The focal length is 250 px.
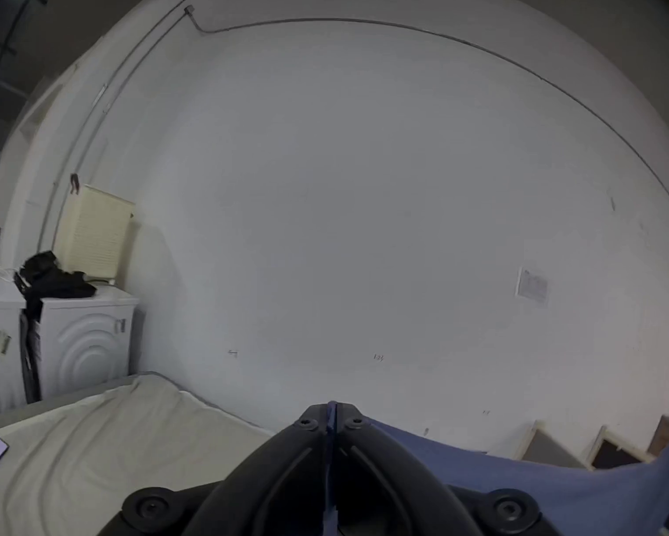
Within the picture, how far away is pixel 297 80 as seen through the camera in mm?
1212

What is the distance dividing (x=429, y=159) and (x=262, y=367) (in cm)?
124.7

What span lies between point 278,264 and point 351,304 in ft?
1.214

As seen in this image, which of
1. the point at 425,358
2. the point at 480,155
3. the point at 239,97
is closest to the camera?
the point at 425,358

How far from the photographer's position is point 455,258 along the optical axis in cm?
102.7

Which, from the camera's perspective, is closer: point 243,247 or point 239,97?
point 243,247

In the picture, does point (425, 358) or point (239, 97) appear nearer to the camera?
point (425, 358)

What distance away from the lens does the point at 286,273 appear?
1086 millimetres

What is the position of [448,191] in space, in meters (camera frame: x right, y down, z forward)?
(0.527, -0.367, 1.065)

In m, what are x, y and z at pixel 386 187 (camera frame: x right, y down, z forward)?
(0.234, -0.366, 1.089)

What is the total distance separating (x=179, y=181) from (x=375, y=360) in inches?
55.80

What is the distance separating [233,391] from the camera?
1.038 meters

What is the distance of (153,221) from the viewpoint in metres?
1.219

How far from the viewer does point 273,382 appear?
40.42 inches

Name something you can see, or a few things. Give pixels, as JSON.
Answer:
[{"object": "cream sheet", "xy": [98, 451]}]

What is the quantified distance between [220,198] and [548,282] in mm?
1723

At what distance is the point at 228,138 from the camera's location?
1.212 metres

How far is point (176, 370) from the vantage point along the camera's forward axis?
108.5cm
